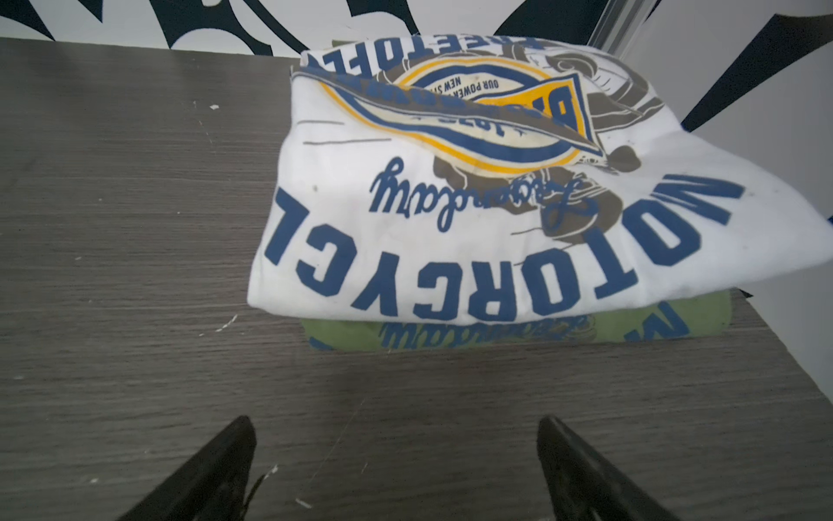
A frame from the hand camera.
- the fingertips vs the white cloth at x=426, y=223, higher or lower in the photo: Lower
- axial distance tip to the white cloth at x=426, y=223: 0.06 metres
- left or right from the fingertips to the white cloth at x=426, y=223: Right
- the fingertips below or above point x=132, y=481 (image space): Above
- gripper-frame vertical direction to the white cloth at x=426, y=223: Up
